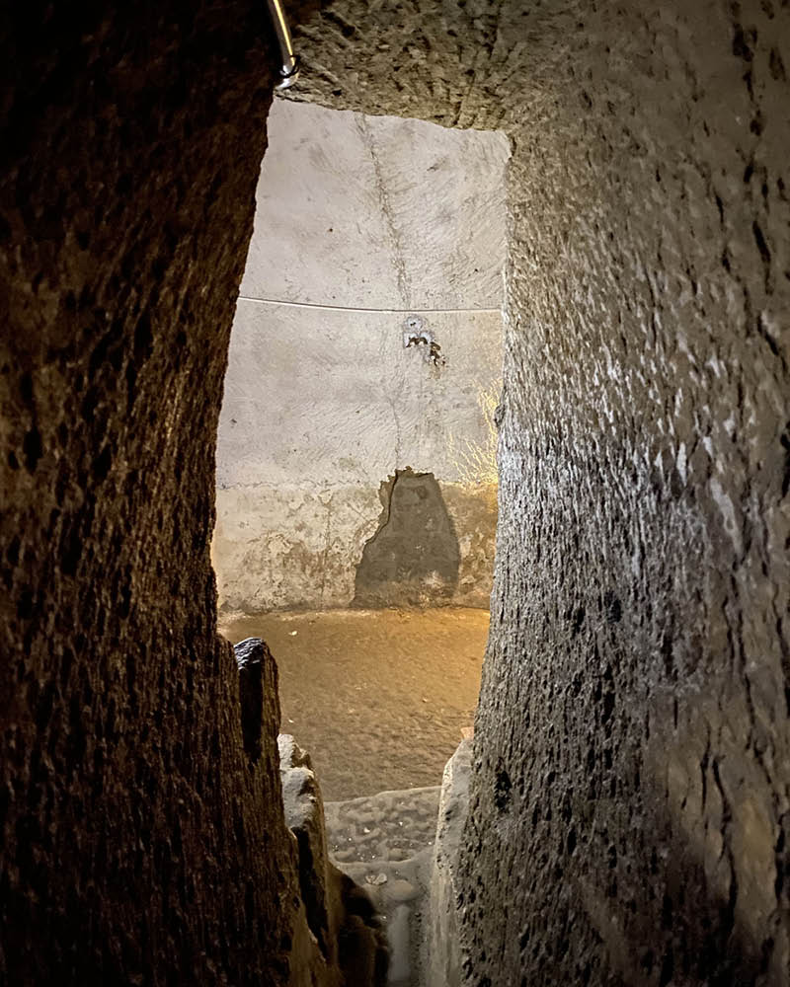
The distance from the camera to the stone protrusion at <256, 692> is 6.9 feet.
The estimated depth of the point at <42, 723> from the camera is 5.2 feet.
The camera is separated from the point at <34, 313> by 5.1 feet.
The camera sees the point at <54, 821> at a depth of 5.3 feet.
